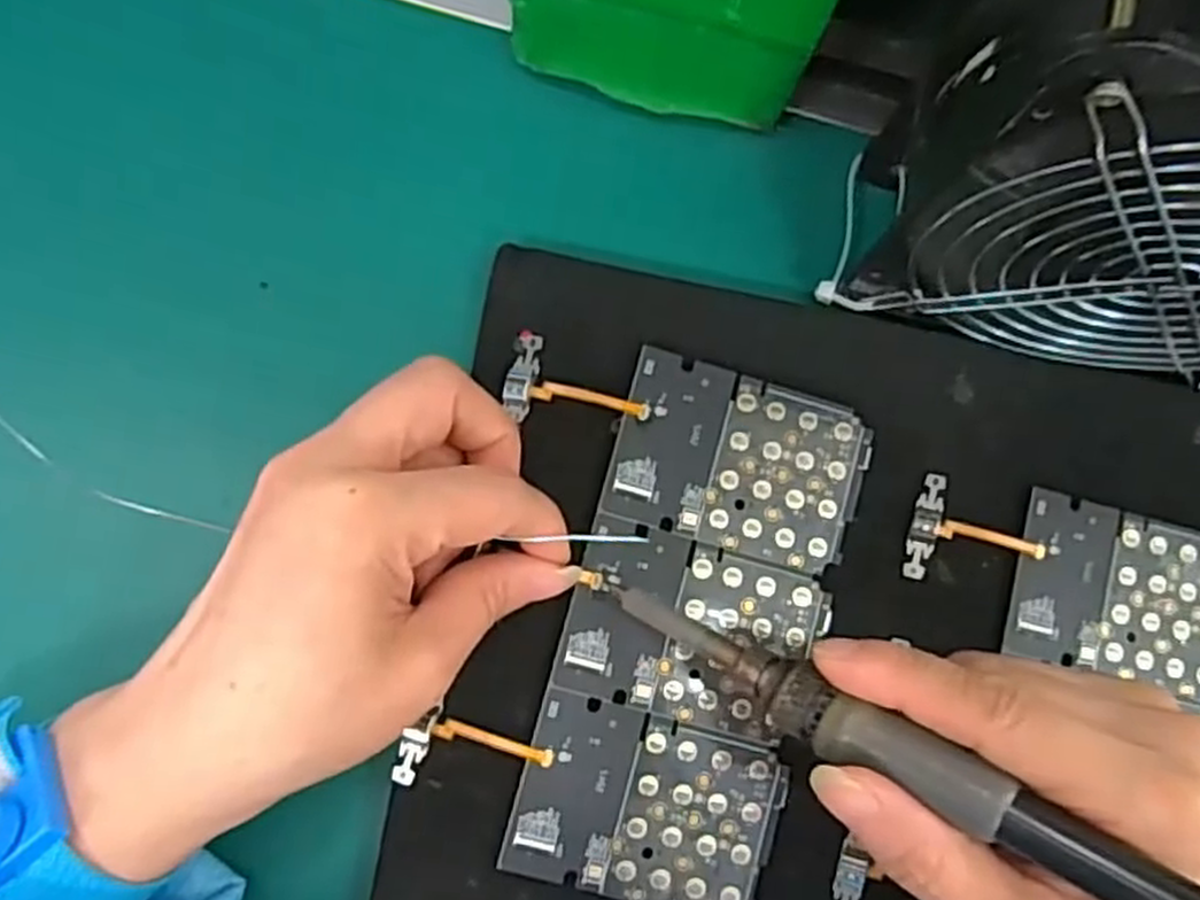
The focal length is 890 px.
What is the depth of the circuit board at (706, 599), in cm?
27.9
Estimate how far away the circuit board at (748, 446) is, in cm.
28.6
